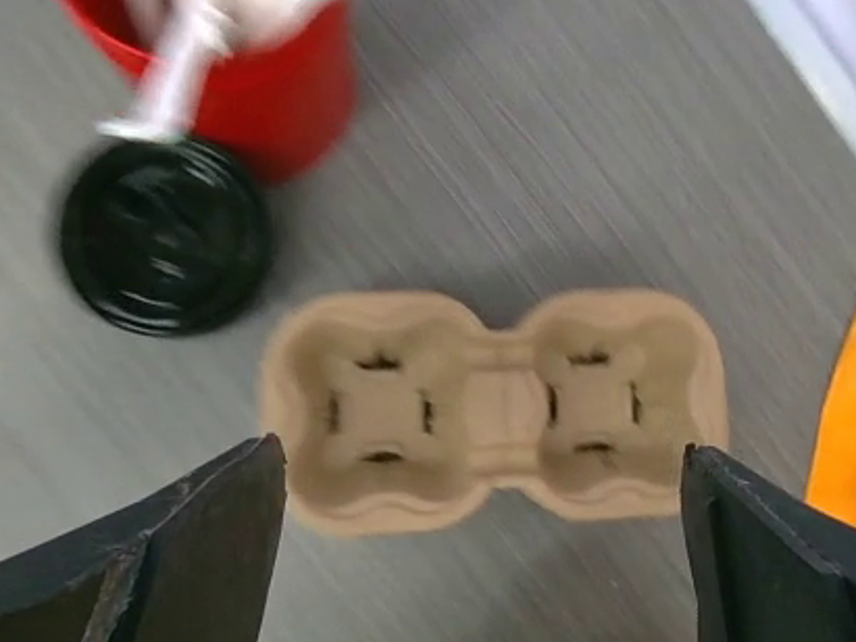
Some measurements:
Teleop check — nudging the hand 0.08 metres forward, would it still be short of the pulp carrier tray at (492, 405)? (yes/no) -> yes
